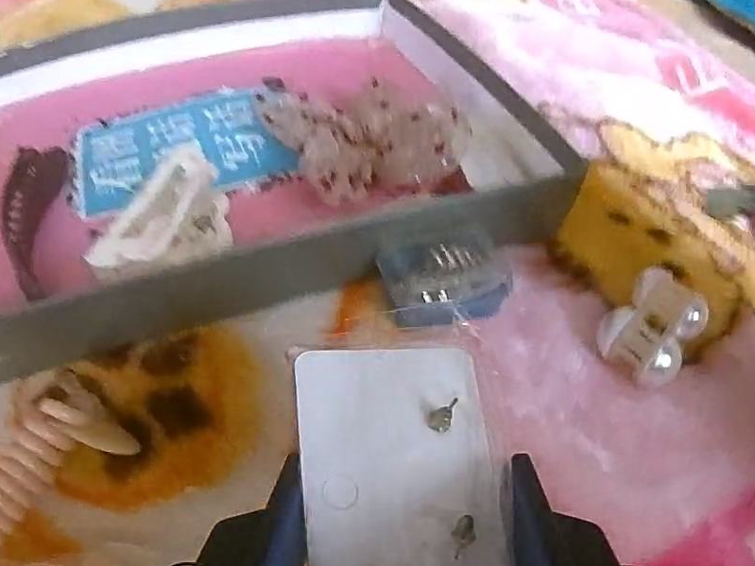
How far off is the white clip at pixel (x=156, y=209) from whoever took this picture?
I'd estimate 8.2 inches.
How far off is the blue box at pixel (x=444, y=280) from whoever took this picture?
I'd estimate 8.5 inches.
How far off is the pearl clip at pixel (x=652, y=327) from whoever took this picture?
I'd estimate 8.4 inches.
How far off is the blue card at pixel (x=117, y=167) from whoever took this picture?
I'd estimate 10.1 inches.
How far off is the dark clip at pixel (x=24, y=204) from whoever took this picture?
I'd estimate 7.9 inches.
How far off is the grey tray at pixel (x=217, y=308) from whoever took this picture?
I'd estimate 8.1 inches.
